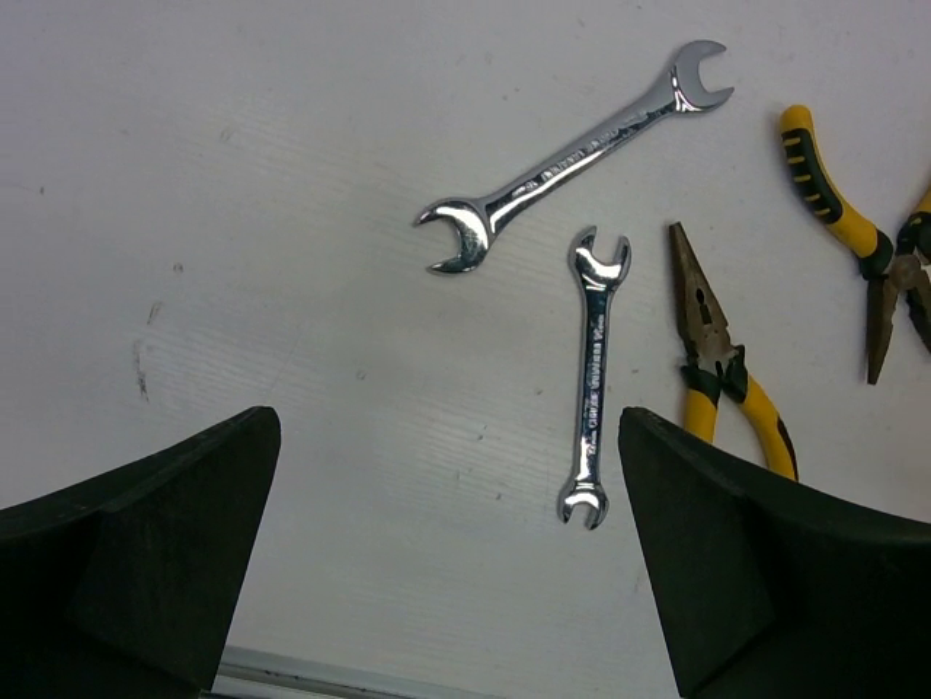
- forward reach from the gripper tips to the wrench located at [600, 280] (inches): 4.7
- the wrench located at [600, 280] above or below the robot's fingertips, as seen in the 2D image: above
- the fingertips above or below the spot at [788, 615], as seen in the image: above
